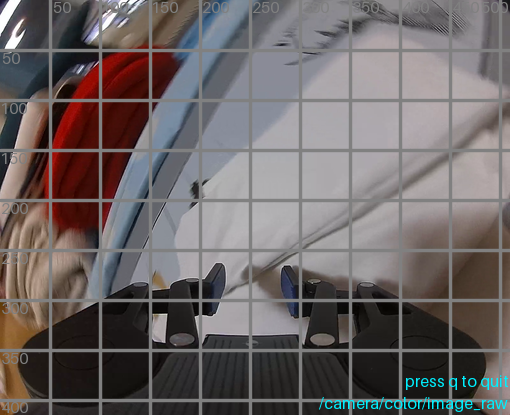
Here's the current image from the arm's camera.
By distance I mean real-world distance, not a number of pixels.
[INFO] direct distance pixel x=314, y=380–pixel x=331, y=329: 22 millimeters
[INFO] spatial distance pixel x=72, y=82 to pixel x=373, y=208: 800 millimeters
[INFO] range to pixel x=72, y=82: 479 millimeters
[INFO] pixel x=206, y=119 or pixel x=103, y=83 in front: pixel x=206, y=119
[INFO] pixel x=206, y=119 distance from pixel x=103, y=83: 341 millimeters
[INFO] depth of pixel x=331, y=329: 62 millimeters
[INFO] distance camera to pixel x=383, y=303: 76 millimeters
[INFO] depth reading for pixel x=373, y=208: 134 millimeters
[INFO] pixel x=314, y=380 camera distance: 43 millimeters
